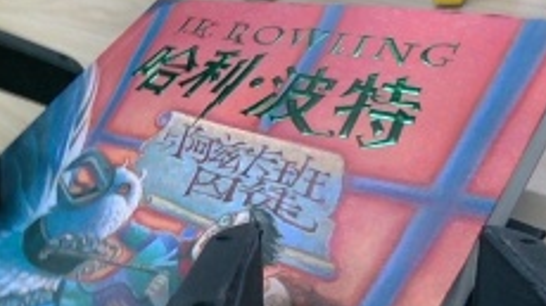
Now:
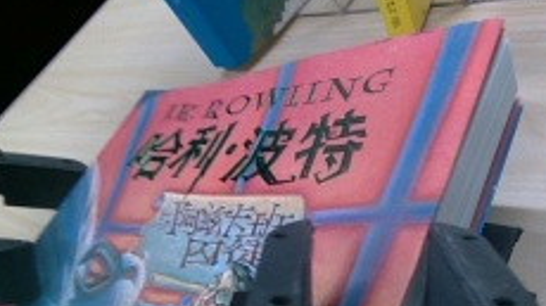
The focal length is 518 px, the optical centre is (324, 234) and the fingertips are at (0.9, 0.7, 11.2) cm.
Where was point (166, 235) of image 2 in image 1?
[170, 156]
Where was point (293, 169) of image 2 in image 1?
[331, 123]
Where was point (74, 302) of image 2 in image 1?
[55, 210]
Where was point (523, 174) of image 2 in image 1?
out of view
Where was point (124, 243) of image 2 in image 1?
[119, 156]
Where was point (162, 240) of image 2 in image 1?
[165, 161]
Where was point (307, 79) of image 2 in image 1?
[355, 29]
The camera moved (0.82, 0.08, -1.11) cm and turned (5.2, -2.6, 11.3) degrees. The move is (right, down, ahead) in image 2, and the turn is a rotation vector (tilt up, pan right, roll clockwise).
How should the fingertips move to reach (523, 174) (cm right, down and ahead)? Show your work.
Same point in image 1: out of view, so can't triangulate
Depth ≈ 18.5 cm
Right of the camera = (x - centre x) * depth / focal length = (523 - 324) * 18.5 / 518 = 7.1 cm
Down from the camera = (y - centre y) * depth / focal length = (174 - 234) * 18.5 / 518 = -2.1 cm
From the fingertips = (right, down, depth) - fingertips = (7.1, -2.1, 18.5) - (0.9, 0.7, 11.2) = (6.2, -2.8, 7.3) cm
If I closed now, would that point be between the fingertips? no
